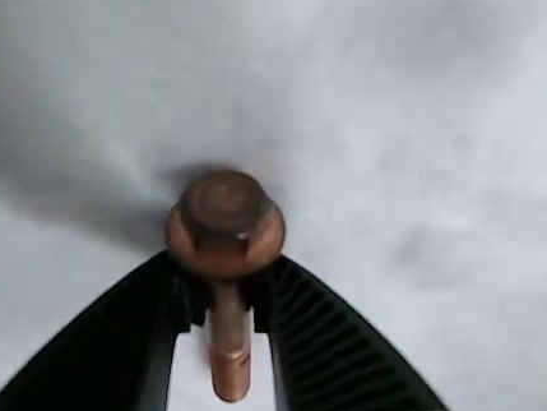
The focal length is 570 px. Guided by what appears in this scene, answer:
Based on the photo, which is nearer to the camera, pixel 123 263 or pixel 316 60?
pixel 316 60

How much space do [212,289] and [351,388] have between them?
1.63 inches

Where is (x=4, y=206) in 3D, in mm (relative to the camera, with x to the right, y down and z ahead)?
(-61, 0, 129)

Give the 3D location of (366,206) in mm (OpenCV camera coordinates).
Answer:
(22, 0, 134)

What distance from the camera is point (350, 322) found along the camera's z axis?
0.107 metres

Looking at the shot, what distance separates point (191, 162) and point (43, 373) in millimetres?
52

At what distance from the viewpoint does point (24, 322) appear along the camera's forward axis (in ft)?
0.510

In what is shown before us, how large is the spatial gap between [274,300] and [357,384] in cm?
2.6

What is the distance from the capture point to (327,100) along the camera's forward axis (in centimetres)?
11.5

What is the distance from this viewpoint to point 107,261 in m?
0.143

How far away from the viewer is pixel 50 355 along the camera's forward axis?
0.096 meters

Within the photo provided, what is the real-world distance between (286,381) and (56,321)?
3.40 inches

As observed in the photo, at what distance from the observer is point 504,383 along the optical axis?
7.30 inches

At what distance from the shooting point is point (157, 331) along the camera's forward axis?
0.342 ft

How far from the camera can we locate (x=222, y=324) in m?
0.131

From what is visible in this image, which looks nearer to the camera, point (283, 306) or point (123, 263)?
point (283, 306)
